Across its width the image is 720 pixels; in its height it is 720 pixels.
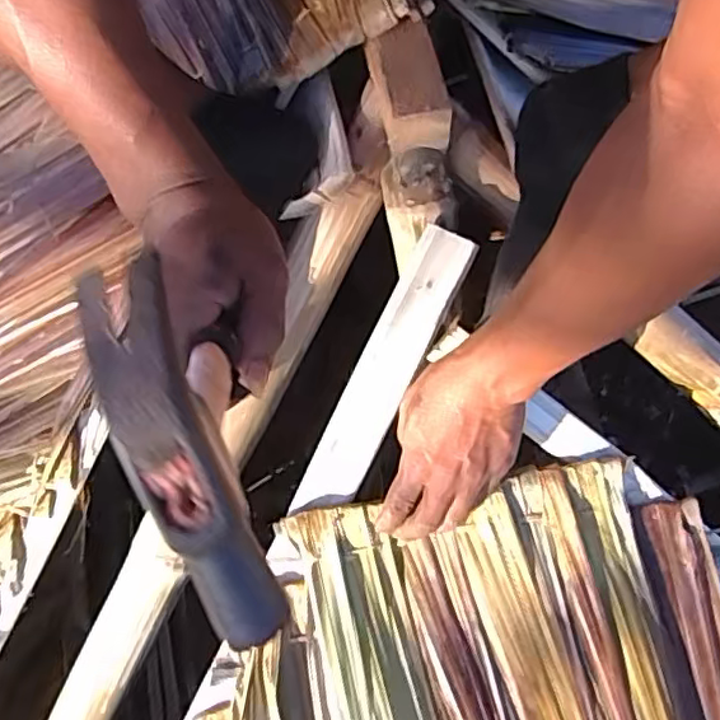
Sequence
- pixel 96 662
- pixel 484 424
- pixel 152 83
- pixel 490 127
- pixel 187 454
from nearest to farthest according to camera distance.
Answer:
pixel 187 454, pixel 152 83, pixel 484 424, pixel 490 127, pixel 96 662

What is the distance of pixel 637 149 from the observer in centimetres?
28.0

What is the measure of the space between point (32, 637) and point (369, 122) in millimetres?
550

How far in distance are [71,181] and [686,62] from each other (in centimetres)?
52.4

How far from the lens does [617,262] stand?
0.307 metres

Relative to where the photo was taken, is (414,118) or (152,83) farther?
(414,118)

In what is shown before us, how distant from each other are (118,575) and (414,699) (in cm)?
28.4

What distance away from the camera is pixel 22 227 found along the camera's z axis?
63.1 centimetres

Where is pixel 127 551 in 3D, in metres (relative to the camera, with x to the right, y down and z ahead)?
(-0.206, 0.172, 0.638)

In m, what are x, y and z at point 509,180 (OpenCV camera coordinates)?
(0.116, -0.138, 0.545)

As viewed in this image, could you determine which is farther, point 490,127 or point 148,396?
point 490,127

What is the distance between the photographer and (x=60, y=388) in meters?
0.623

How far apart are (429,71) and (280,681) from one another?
468 millimetres

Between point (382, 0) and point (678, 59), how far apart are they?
316 mm

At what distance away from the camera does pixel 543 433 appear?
21.95 inches

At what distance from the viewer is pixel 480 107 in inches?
21.82

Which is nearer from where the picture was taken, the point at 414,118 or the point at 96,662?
the point at 414,118

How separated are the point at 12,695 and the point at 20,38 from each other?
605 mm

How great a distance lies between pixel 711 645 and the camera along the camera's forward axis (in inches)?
21.82

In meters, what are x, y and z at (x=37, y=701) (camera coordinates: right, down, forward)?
(-0.302, 0.322, 0.672)

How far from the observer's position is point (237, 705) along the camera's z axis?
1.849 feet

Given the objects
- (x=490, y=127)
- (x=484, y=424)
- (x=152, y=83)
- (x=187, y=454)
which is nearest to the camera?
(x=187, y=454)

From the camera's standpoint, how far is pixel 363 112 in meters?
0.543
